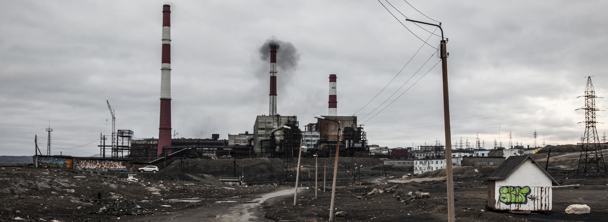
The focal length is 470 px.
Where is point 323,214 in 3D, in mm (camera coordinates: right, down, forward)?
(1351, 7137, 32250)

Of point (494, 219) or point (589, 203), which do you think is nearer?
point (494, 219)

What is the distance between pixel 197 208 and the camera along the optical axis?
37094mm

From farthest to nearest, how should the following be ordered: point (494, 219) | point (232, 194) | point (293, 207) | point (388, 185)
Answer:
1. point (388, 185)
2. point (232, 194)
3. point (293, 207)
4. point (494, 219)

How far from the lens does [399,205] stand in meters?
37.8

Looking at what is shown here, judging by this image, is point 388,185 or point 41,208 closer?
point 41,208

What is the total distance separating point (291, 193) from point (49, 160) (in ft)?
98.9

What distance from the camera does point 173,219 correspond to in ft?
97.9

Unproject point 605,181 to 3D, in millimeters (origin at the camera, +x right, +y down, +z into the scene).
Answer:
(34173, 8021, 53094)

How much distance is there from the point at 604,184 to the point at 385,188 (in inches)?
948

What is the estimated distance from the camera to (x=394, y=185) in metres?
68.6

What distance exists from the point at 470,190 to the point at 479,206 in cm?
1952

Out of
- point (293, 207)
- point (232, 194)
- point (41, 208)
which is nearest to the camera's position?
point (41, 208)

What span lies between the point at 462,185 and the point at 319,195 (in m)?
20.6

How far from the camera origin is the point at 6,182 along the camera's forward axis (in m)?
36.9

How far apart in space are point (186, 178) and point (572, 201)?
169 ft

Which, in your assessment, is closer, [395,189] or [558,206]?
[558,206]

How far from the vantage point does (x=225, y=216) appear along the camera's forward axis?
105 feet

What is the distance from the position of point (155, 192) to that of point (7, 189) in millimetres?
15206

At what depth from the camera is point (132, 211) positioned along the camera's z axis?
106ft

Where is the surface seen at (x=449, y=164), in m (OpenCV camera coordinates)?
(4.64, 1.70, 14.95)

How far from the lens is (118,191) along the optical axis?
4475cm

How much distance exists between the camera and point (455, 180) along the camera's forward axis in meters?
71.9
